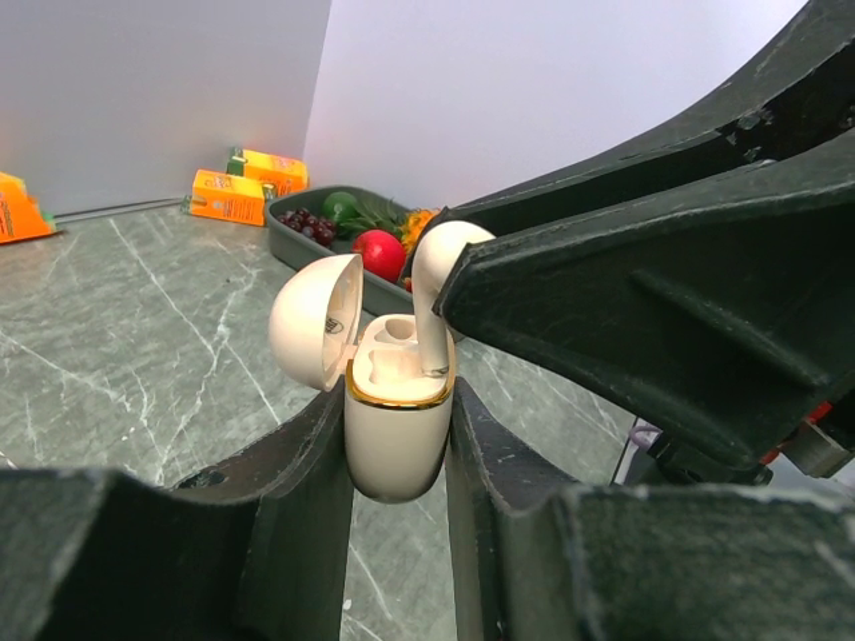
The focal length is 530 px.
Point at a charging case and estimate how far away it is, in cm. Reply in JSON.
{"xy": [396, 406], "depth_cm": 10.2}
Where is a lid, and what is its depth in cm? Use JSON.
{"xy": [318, 303], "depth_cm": 10.1}
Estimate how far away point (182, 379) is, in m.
0.50
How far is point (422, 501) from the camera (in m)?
0.47
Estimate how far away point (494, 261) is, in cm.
8.8
